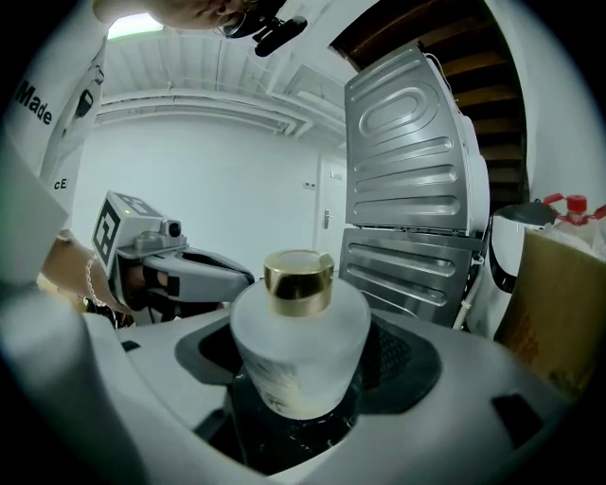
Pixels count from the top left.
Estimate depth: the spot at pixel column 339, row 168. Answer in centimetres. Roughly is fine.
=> 239 centimetres
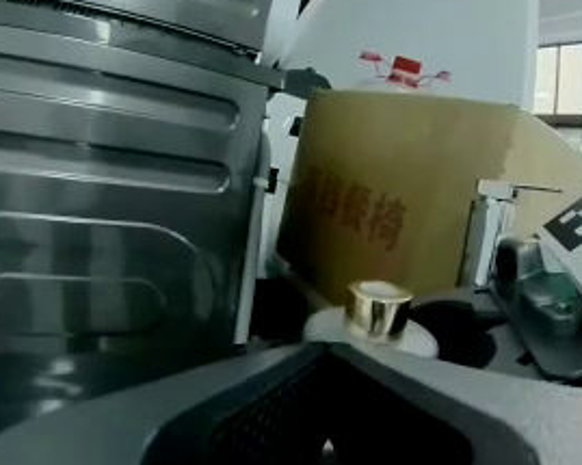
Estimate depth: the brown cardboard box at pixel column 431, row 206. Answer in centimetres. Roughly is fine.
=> 48 centimetres
